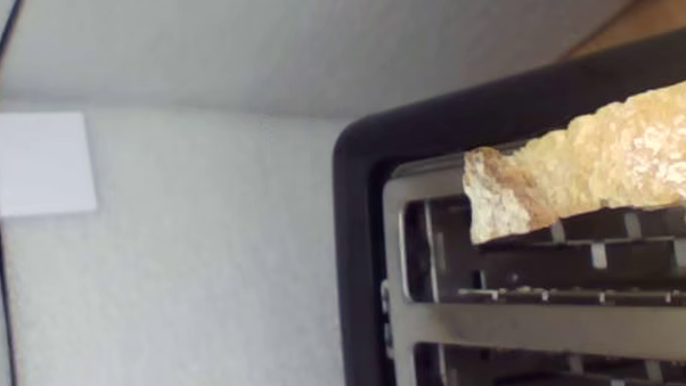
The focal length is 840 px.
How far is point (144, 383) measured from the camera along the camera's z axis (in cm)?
54.0

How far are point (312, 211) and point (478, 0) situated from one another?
207 mm

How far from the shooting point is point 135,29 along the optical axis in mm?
555

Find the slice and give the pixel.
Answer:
(680, 148)

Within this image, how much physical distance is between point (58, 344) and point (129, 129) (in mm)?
174

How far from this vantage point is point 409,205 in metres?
0.48

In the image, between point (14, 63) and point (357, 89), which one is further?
point (357, 89)

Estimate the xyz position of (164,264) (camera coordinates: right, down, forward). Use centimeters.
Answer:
(-12.4, 5.0, 58.7)

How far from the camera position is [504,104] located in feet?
1.40

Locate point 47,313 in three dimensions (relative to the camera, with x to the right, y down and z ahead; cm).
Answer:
(-18.6, 7.6, 53.2)

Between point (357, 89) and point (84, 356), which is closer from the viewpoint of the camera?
point (84, 356)

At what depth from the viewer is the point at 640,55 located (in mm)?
370

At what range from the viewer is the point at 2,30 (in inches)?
20.82

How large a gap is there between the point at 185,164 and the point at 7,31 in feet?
0.54

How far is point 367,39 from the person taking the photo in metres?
0.63

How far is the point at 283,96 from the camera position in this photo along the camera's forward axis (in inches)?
26.62

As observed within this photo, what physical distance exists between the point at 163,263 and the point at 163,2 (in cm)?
18.1
